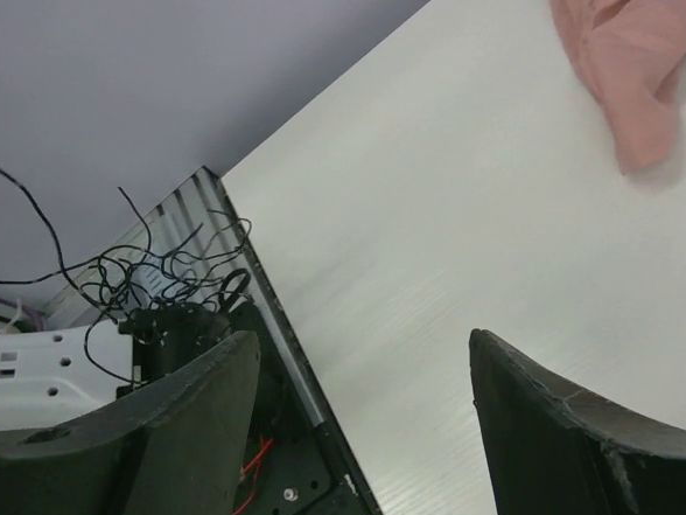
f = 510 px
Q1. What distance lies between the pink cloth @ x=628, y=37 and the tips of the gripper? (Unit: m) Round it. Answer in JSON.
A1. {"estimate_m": 0.36}

